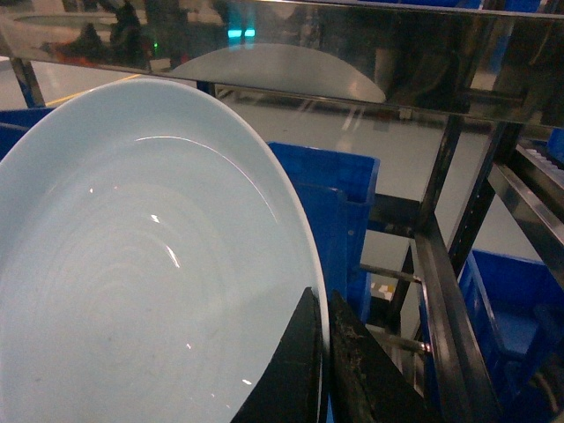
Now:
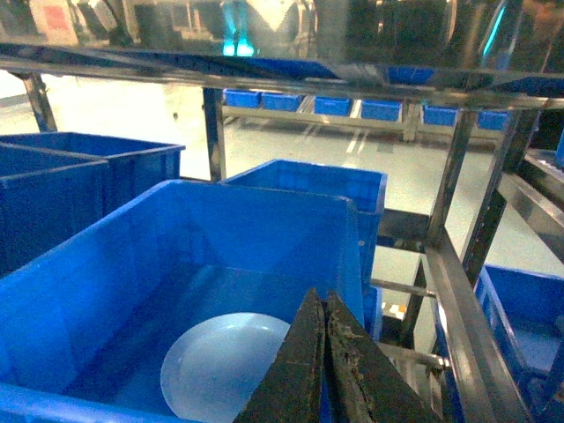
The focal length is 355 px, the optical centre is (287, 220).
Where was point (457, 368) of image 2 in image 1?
[438, 354]
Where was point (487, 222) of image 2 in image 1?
[476, 210]
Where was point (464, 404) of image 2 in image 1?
[441, 387]
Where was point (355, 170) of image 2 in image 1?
[348, 155]
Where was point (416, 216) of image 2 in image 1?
[406, 202]
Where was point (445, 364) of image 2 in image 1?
[426, 350]
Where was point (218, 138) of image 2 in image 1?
hidden
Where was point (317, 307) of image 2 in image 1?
on the gripper
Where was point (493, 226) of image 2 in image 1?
[481, 214]
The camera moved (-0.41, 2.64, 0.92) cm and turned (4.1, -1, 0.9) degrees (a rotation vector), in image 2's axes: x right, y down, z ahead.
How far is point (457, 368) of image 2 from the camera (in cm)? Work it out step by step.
Same point in image 1: (438, 354)
Lens distortion: small
Without the rotation = (438, 354) rotated by (-4.1, 1, -0.9) degrees = (452, 383)
Parallax in y = 383 - 368 = 15 px
Pixels from centre = 383 - 220 = 163 px
Depth = (focal length * move down - pixels from centre * move ahead) / parallax = (355 * 2.64 - 163 * 0.92) / 15 = (937.2 - 149.96) / 15 = 787.24 / 15 = 52.5 cm
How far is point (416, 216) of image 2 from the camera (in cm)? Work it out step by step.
Same point in image 1: (406, 202)
Lens distortion: small
Without the rotation = (406, 202) rotated by (-4.1, 1, -0.9) degrees = (413, 225)
Parallax in y = 225 - 216 = 9 px, too small to triangulate
Depth ~ 99.3 cm
